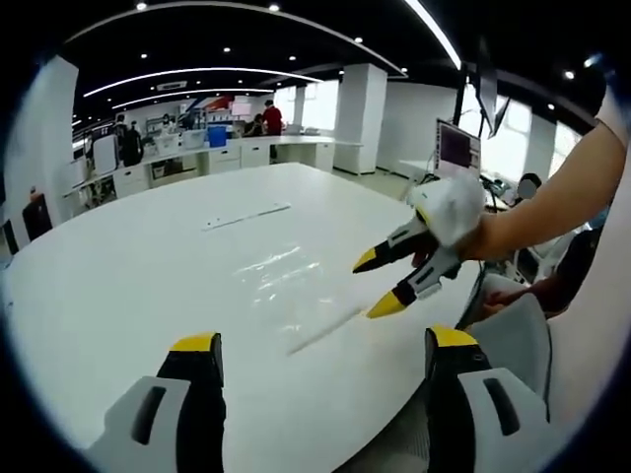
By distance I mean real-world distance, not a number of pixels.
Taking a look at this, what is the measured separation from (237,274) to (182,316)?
0.139 metres

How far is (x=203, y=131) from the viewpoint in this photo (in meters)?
2.114

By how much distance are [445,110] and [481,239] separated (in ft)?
16.106

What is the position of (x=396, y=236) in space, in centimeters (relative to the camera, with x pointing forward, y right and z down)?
(26.7, 10.1, 0.0)

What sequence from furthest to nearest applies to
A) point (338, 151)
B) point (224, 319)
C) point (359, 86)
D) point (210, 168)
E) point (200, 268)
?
point (338, 151) > point (359, 86) > point (210, 168) > point (200, 268) > point (224, 319)

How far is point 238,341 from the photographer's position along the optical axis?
0.257 metres

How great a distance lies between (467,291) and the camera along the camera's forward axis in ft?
1.260

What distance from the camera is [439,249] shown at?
0.727 feet

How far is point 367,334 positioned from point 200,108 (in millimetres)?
7008

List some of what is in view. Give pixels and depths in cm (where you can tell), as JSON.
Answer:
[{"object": "white round table", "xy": [118, 286]}, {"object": "monitor", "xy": [455, 158], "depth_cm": 74.2}]

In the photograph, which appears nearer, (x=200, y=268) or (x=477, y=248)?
(x=477, y=248)

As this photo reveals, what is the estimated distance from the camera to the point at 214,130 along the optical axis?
208.0 cm

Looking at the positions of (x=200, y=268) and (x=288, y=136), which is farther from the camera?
(x=288, y=136)

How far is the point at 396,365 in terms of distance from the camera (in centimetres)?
24.3

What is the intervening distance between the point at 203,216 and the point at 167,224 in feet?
0.409

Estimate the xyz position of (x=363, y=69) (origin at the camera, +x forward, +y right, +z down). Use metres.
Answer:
(3.229, 0.862, -3.452)

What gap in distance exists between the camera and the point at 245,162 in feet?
7.955

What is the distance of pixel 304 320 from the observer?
0.308m
